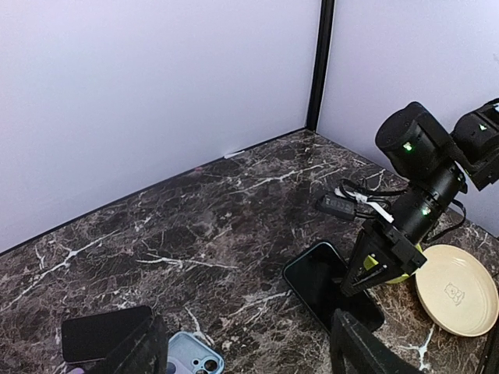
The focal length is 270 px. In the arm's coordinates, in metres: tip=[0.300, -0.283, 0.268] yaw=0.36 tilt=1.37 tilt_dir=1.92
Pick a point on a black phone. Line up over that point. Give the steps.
Black phone: pixel (314, 274)
Going straight down, the gripper lands: below the image
Offset right in the image ≈ 0.109 m
Offset up in the image ≈ 0.180 m
Image right, in the arm's axes = (cos(yaw), sin(yaw)) = (cos(0.36), sin(0.36)) = (0.936, 0.352)
Image up, in the arm's axes = (-sin(yaw), cos(yaw)) = (-0.352, 0.936)
Move = offset right * image right + offset up * image up = 0.109 * (0.936, 0.352) + 0.180 * (-0.352, 0.936) = (0.039, 0.207) m
New position = tip + move = (0.300, -0.283) + (0.039, 0.207) = (0.339, -0.076) m
Length of the move = sqrt(0.039^2 + 0.207^2) = 0.211 m
Lined up before moving (within 0.02 m)? 0.211 >= 0.02, so no
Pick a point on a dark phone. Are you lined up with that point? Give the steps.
Dark phone: pixel (90, 336)
Going straight down, the gripper lands: below the image
Offset right in the image ≈ -0.204 m
Offset up in the image ≈ 0.072 m
Image right, in the arm's axes = (cos(yaw), sin(yaw)) = (cos(0.36), sin(0.36)) = (0.936, 0.352)
Image up, in the arm's axes = (-sin(yaw), cos(yaw)) = (-0.352, 0.936)
Move = offset right * image right + offset up * image up = -0.204 * (0.936, 0.352) + 0.072 * (-0.352, 0.936) = (-0.216, -0.004) m
New position = tip + move = (0.300, -0.283) + (-0.216, -0.004) = (0.084, -0.287) m
Length of the move = sqrt((-0.216)^2 + (-0.004)^2) = 0.216 m
Lined up (within 0.02 m)? 0.216 >= 0.02, so no
